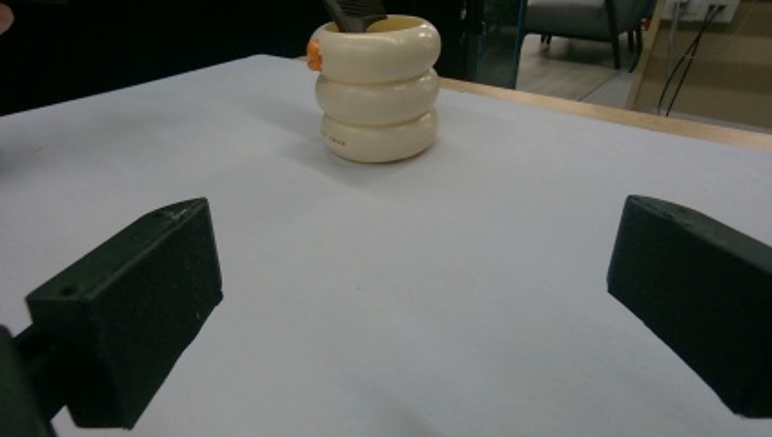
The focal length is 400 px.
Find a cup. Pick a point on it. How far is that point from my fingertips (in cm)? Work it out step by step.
Where the fingertips would meet: pixel (416, 248), depth ≈ 11.2 cm
Cup: pixel (377, 86), depth ≈ 28.9 cm
Ahead = object depth - fingertip depth = 28.9 - 11.2 = 17.7 cm
Right of the fingertips ≈ -1.4 cm
Down from the fingertips ≈ -10.6 cm
Distance = sqrt(ahead^2 + right^2 + down^2) = sqrt(17.7^2 + (-1.4)^2 + (-10.6)^2) = 20.7 cm
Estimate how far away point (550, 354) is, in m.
0.17
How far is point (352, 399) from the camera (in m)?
0.16
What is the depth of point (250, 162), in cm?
34.2
